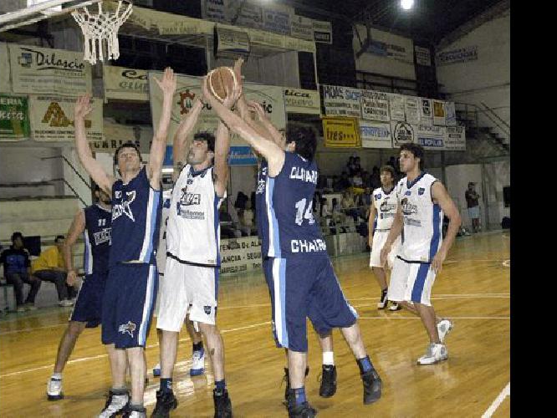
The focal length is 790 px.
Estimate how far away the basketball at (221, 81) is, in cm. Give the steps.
Edge pixels: (222, 66), (222, 101)
Physical size ≈ 22.5 cm
Size in the image = 101 − 66 = 35 px
Distance = focal length × physical size / size in the image = 790 × 22.5 / 35 = 507.9 cm
